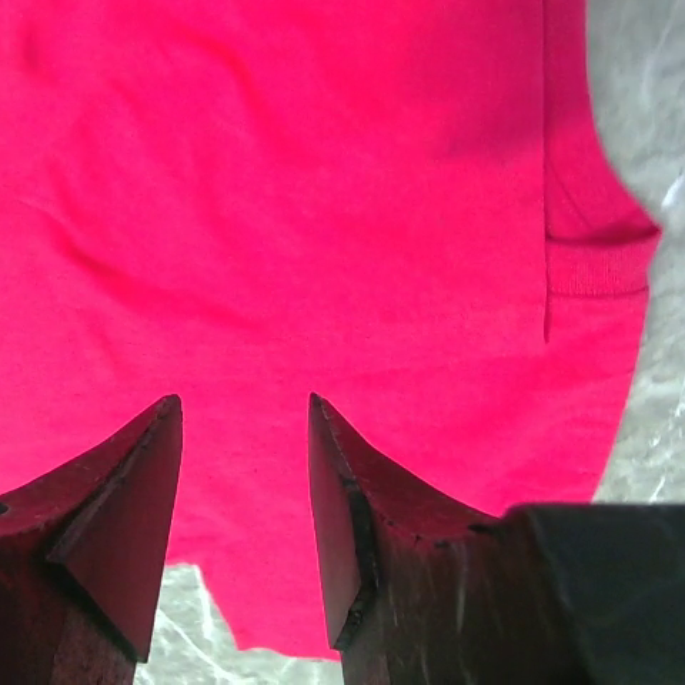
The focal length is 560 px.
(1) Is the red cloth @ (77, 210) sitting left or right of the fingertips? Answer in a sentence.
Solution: Relative to the end effector, the red cloth falls on the left.
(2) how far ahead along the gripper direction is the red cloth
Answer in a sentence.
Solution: In the pointing direction, the distance still to close between the jaws and the red cloth is 106mm.
